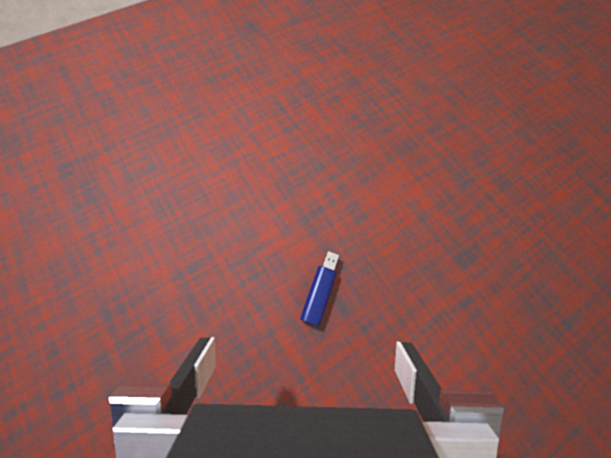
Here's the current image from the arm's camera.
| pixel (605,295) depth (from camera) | 21.4 cm. |
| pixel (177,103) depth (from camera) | 25.0 cm. |
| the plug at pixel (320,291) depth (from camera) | 19.1 cm. |
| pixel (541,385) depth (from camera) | 19.0 cm. |
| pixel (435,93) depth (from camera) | 27.2 cm. |
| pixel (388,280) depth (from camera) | 20.8 cm. |
